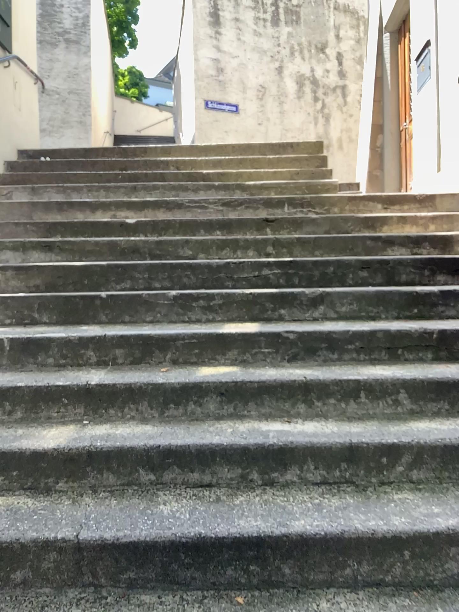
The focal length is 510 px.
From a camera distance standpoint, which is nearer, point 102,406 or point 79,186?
point 102,406

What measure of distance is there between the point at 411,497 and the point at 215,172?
3.39 m

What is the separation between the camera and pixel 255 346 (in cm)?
238

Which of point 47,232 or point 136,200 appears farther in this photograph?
point 136,200

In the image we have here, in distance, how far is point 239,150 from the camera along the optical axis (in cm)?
485

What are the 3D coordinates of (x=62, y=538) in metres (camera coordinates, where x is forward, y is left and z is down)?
(1.45, 0.47, 0.66)

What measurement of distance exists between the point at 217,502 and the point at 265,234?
205cm

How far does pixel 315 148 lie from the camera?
4.79 metres

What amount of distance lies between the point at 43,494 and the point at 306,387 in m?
1.04

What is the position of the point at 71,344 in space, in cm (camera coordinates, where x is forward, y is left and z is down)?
(241, 75, 19)

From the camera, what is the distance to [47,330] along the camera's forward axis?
8.20ft

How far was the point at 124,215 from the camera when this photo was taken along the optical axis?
12.0ft

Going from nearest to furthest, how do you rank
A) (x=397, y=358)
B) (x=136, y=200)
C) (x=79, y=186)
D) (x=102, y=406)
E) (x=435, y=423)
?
(x=435, y=423) → (x=102, y=406) → (x=397, y=358) → (x=136, y=200) → (x=79, y=186)

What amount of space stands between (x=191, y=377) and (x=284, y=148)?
129 inches

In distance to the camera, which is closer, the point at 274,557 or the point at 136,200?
the point at 274,557

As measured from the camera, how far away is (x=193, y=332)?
2.48m

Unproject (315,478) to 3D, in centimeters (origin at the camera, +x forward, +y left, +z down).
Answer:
(172, -28, 58)

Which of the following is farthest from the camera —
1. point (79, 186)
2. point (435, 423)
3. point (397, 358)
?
point (79, 186)

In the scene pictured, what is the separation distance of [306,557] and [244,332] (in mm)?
1192

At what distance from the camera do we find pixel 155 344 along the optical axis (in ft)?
7.90

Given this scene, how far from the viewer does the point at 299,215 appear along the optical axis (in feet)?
11.8

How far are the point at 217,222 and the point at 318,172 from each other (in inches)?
56.3

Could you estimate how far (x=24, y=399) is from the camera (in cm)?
208
